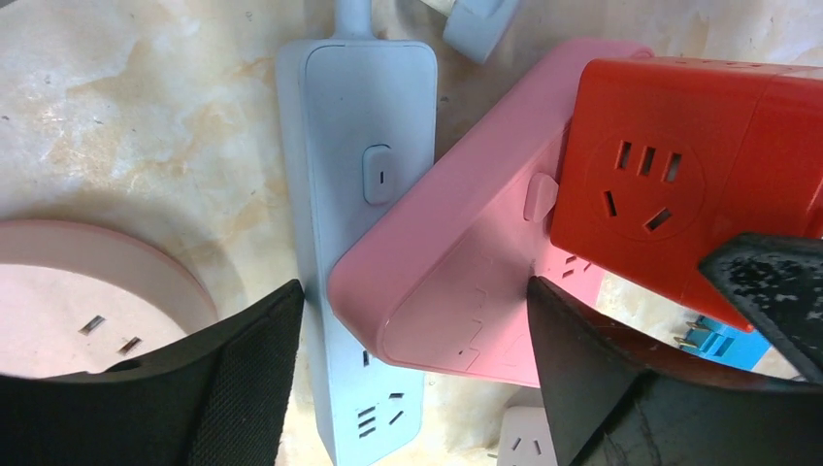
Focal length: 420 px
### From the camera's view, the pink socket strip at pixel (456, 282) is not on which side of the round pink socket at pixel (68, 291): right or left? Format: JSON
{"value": "left"}

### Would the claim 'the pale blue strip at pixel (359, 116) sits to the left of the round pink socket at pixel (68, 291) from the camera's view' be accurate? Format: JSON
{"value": "no"}

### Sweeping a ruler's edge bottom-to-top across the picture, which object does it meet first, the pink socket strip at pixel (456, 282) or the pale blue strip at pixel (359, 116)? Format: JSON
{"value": "the pink socket strip"}

